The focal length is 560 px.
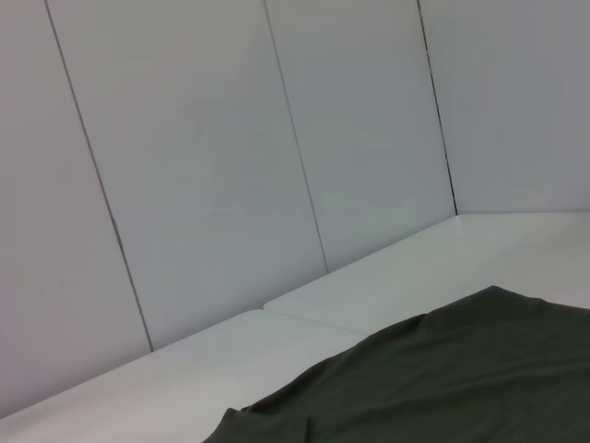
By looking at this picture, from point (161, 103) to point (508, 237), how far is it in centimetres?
66.7

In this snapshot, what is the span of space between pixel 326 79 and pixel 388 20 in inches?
8.04

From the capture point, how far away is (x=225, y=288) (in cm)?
102.1

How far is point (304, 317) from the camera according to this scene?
0.900 m

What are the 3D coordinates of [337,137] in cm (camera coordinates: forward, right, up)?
(114.4, 7.7, 17.8)

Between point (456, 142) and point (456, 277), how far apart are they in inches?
17.77

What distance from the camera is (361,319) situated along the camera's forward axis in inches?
32.51

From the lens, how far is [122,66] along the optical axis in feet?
2.994

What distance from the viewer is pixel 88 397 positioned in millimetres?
814

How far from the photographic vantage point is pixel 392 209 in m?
1.227

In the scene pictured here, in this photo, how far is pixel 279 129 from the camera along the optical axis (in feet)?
3.524

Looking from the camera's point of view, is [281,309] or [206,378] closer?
[206,378]

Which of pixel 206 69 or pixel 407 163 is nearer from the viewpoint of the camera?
pixel 206 69

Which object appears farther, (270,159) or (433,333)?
(270,159)

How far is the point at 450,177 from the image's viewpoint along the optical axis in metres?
1.300

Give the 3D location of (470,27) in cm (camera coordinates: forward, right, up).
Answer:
(113.3, 34.2, 39.5)

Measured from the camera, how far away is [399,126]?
1.221m

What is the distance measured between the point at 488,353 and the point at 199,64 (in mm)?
674

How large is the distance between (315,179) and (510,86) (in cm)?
42.2

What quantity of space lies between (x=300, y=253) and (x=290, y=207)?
95mm

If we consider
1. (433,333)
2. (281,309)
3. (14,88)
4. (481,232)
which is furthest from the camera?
(481,232)

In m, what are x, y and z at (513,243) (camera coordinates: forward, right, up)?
(1.003, 0.379, -0.035)

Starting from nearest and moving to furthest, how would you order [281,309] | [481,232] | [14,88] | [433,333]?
[433,333], [14,88], [281,309], [481,232]
